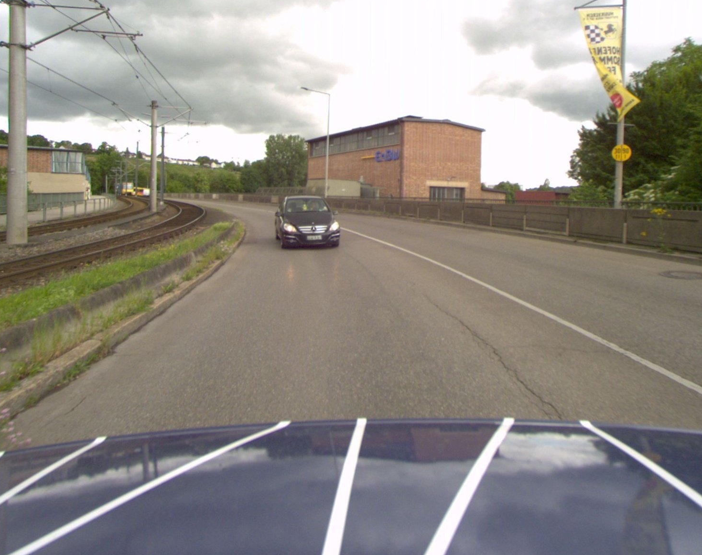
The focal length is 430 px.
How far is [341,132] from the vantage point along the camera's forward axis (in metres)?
50.8

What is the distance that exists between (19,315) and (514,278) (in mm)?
7670

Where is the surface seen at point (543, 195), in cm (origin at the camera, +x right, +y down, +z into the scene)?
(1591, -675, 3484)

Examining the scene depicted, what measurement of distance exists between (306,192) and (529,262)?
115 feet

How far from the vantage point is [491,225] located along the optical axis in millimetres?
16826

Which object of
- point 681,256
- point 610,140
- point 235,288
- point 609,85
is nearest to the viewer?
point 235,288

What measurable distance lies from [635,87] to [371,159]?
2852 cm

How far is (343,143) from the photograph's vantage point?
51.6 metres

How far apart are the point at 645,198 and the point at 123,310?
1779 cm

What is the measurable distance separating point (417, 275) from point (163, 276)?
192 inches

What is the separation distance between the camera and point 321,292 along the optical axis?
7.86 m

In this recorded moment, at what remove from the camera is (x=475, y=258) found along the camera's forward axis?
36.4 ft

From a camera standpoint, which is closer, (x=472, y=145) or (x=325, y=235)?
(x=325, y=235)

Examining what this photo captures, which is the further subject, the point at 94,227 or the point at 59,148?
the point at 59,148

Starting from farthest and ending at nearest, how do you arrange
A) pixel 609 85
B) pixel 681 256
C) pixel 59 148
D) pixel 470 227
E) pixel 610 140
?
pixel 59 148, pixel 610 140, pixel 470 227, pixel 609 85, pixel 681 256

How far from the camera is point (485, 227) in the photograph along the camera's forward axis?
17254mm

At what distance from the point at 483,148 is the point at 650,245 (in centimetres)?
3927

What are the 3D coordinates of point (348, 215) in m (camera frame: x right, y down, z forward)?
(-0.17, -4.29, 29.44)

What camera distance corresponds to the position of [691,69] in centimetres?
1916

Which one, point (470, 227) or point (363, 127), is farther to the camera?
point (363, 127)

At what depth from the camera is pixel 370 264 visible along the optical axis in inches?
428

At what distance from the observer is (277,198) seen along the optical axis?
45962 millimetres

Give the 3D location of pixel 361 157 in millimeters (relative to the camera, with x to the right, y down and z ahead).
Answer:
(1228, -13621, 48080)
